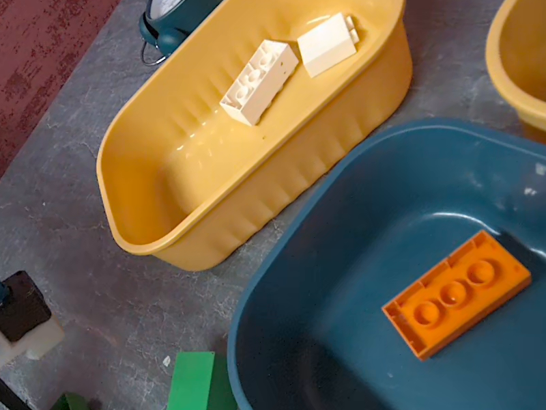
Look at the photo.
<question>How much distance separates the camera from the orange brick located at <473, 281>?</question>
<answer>Approx. 234 mm</answer>
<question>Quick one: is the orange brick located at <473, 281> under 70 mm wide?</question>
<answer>Yep</answer>
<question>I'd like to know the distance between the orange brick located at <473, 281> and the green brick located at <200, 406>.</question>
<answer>Approx. 165 mm</answer>
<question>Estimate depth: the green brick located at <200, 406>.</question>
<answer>Approx. 277 mm</answer>
